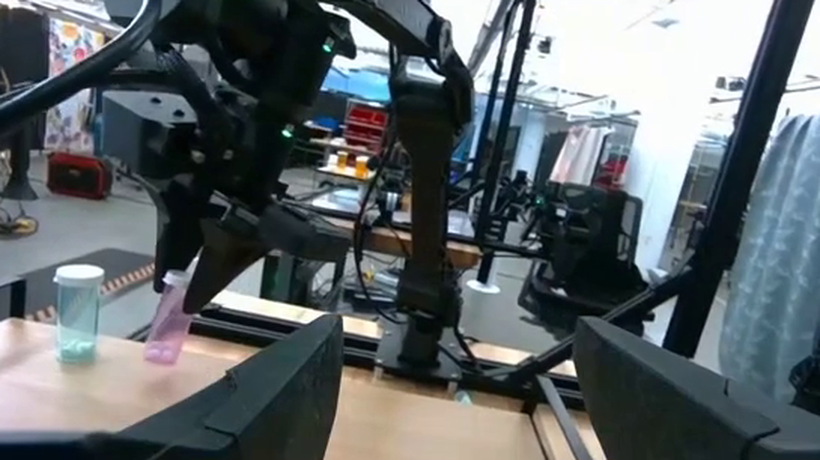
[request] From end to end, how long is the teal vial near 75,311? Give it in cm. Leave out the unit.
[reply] 6.9
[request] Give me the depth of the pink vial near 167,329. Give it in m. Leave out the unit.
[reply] 0.350
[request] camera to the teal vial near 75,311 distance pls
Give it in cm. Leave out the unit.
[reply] 32.2
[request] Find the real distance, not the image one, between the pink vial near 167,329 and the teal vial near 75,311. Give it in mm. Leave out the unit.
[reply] 57
